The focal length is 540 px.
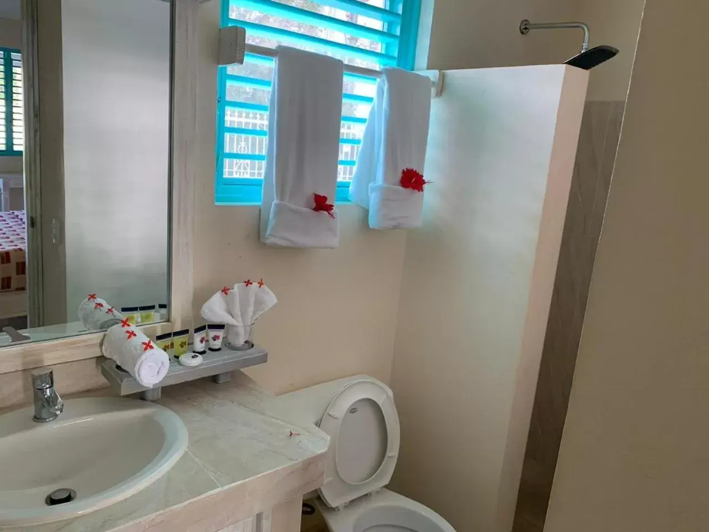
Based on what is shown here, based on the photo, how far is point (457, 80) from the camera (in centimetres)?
184

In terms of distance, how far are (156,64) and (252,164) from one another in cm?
40

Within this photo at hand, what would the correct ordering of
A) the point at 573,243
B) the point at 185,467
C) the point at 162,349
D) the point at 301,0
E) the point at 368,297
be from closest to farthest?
the point at 185,467 → the point at 162,349 → the point at 301,0 → the point at 368,297 → the point at 573,243

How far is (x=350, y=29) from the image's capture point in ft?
5.79

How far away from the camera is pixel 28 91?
1154mm

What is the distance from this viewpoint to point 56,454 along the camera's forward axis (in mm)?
1176

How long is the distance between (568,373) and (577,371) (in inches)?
81.2

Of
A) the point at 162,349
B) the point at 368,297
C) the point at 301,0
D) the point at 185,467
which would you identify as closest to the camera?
the point at 185,467

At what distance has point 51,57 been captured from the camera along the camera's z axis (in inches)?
46.3

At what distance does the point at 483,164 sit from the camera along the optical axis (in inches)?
70.4

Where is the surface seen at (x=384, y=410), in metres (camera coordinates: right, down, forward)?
(0.10, 0.50, 1.86)

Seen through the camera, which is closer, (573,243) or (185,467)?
(185,467)

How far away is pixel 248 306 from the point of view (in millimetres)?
1468

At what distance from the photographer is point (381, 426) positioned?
1876 millimetres

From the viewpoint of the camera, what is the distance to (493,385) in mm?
1800

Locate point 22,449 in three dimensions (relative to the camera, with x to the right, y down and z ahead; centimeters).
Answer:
(-69, 38, 112)

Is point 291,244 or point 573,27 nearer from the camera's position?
point 291,244

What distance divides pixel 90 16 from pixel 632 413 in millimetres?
1316

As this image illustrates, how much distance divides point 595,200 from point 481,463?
1.25 metres

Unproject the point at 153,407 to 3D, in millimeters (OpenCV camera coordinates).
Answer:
(-480, 337, 1298)

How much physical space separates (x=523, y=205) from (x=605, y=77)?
1.07 metres

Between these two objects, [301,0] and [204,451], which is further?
[301,0]

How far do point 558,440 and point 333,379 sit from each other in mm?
1220
